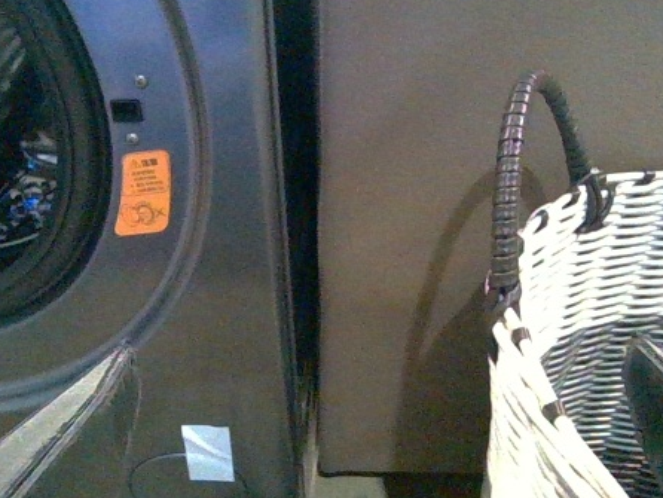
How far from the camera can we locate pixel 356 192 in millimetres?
406

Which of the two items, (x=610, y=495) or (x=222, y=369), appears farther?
(x=222, y=369)

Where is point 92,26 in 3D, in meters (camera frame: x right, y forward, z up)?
(-0.136, 0.327, 0.127)

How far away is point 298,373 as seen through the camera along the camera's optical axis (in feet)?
1.618

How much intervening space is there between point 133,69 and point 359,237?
188 mm

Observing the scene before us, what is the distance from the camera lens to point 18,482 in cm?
6.8

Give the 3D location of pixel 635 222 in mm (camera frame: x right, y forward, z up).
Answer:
(193, 378, 17)

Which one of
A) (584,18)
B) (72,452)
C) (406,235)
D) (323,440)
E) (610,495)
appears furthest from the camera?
(323,440)

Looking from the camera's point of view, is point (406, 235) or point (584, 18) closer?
point (584, 18)

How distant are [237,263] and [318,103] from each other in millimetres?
123

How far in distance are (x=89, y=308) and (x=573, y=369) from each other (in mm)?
362

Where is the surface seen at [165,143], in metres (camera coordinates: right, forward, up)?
(-0.104, 0.367, 0.066)

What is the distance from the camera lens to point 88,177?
0.384 m

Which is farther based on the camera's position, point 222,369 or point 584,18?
point 222,369

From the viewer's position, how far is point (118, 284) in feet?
1.403

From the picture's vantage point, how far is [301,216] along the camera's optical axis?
424 millimetres

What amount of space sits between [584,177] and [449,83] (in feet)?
0.315

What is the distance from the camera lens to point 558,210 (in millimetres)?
325

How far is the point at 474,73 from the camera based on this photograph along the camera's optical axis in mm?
351

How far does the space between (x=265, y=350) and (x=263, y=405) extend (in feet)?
0.197

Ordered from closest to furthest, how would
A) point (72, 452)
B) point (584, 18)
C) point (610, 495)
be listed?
point (72, 452) → point (610, 495) → point (584, 18)

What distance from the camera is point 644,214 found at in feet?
1.241
